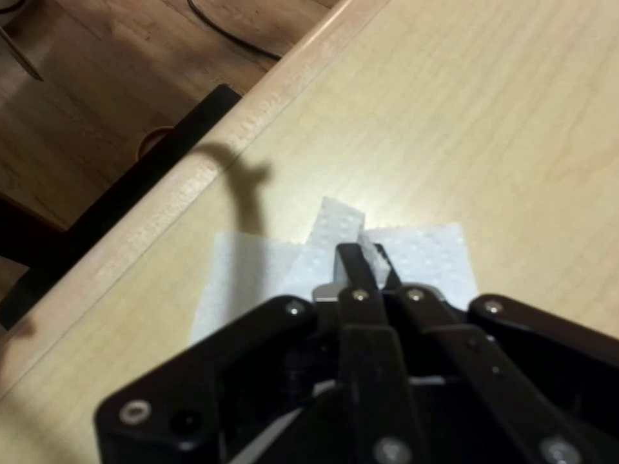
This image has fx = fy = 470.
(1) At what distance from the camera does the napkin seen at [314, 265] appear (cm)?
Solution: The napkin seen at [314, 265] sits about 17.9 cm away.
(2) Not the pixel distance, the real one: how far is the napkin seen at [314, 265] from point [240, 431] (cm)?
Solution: 8.5 cm
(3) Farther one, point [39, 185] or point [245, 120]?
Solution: Point [39, 185] lies farther out.
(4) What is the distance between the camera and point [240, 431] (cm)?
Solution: Maybe 10.2 cm.
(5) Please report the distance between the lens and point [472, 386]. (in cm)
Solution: It's about 8.8 cm away.
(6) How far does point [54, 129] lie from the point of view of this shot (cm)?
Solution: Looks like 109.9 cm.
